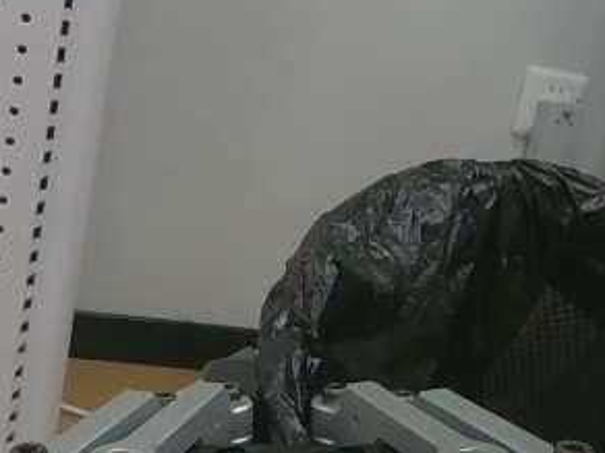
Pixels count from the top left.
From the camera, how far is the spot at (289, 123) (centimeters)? Roughly 95.3 cm.
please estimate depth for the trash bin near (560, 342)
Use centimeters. About 31.3 cm from the camera.
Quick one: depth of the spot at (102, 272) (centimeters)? It's 94.7 cm away.
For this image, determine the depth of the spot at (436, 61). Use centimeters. Its depth is about 97.6 cm.
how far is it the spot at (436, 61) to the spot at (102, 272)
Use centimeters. That's roughly 46.5 cm.
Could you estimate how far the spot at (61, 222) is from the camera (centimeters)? About 44.1 cm from the camera.
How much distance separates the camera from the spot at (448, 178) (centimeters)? Depth: 27.3 cm.
